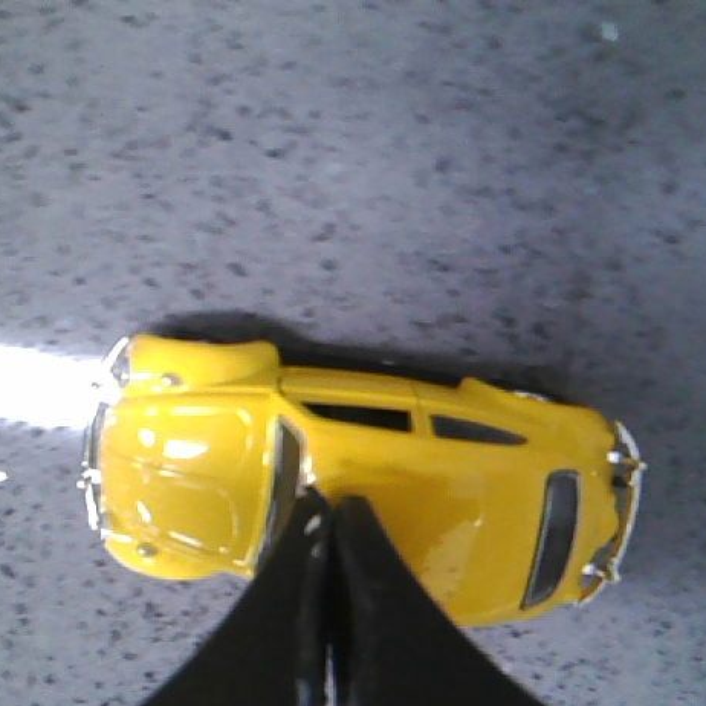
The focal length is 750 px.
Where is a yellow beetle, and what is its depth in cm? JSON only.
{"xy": [501, 492], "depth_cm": 12.7}
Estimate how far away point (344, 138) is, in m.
0.14
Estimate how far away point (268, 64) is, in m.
0.14
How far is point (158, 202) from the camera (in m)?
0.14
